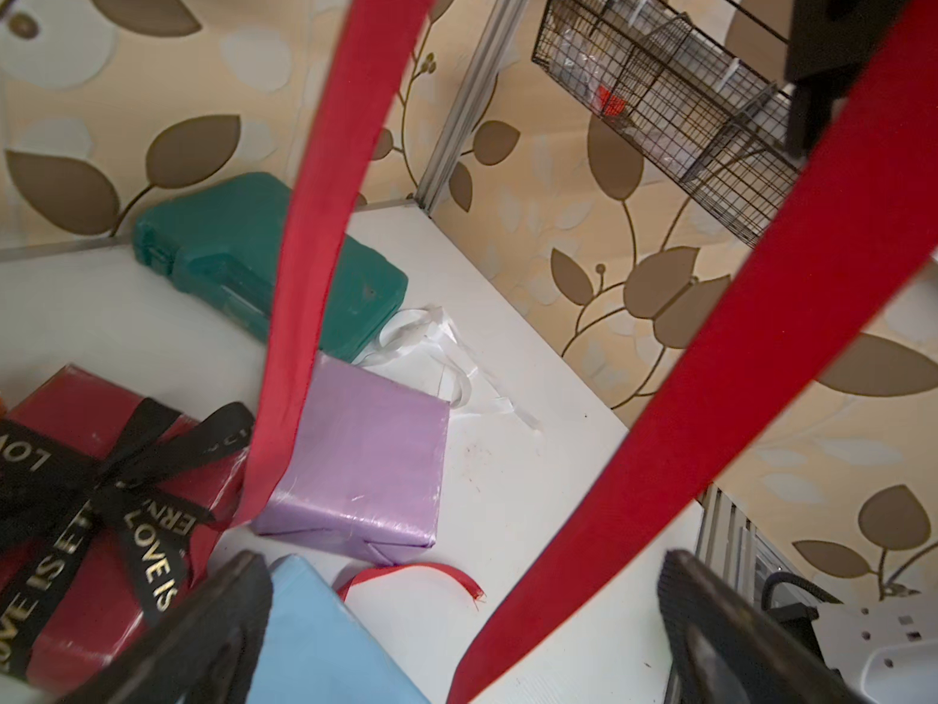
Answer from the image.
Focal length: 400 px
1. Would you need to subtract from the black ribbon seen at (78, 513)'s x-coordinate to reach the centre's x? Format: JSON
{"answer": "no"}
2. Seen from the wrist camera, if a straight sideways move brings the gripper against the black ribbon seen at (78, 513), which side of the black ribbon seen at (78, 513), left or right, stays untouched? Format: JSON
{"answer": "left"}
